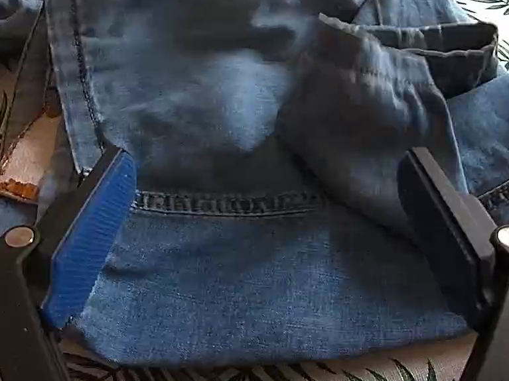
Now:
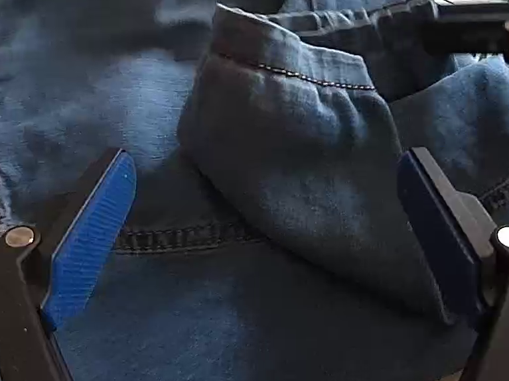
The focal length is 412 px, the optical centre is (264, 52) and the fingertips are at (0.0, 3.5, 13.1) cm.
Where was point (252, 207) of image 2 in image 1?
[337, 180]
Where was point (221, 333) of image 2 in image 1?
[312, 282]
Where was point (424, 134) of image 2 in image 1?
[469, 126]
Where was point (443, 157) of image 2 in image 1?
[485, 145]
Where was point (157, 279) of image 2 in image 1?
[256, 238]
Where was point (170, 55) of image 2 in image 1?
[259, 55]
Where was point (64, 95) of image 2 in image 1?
[169, 84]
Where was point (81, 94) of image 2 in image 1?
[186, 84]
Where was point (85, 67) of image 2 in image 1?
[187, 62]
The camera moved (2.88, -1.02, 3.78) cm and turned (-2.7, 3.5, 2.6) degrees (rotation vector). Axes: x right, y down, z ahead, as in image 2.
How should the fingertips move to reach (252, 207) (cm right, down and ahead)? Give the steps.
Same point in image 1: (337, 180)
Lens distortion: too large to triangulate
Estimated depth ≈ 14.0 cm
Right of the camera ≈ -0.4 cm
Down from the camera ≈ 5.6 cm
Offset = (right, down, depth) - fingertips = (-0.4, 5.6, 14.0) - (0.0, 3.5, 13.1) = (-0.4, 2.1, 0.9) cm
Would the fingertips close on that exact spot? no
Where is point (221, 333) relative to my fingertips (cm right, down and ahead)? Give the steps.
Same point in image 1: (312, 282)
Lens distortion: too large to triangulate
Estimated depth ≈ 11.8 cm
Right of the camera ≈ -1.5 cm
Down from the camera ≈ 9.8 cm
Offset = (right, down, depth) - fingertips = (-1.5, 9.8, 11.8) - (0.0, 3.5, 13.1) = (-1.5, 6.3, -1.3) cm
Would the fingertips close on that exact spot? no
